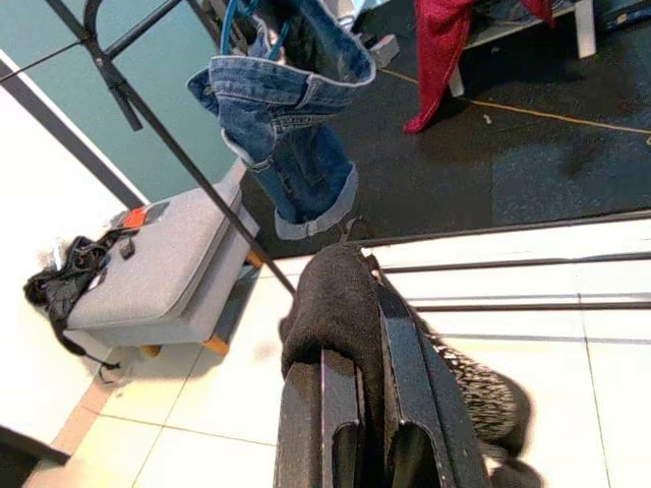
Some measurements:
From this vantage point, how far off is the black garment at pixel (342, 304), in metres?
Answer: around 0.086 m
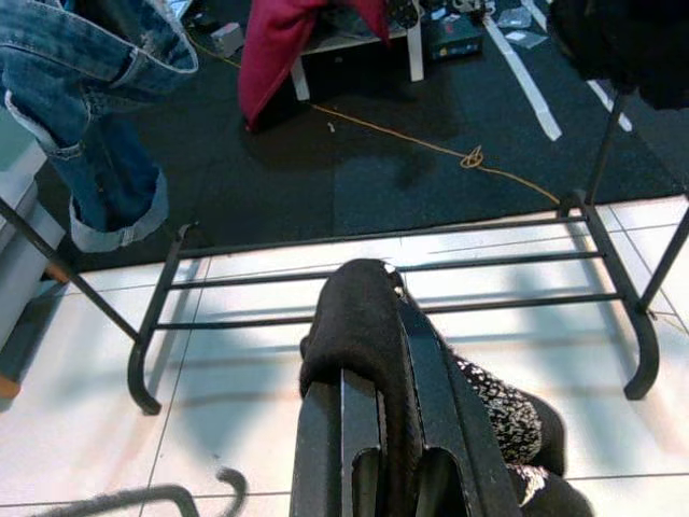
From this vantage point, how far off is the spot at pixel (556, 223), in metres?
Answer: around 1.010 m
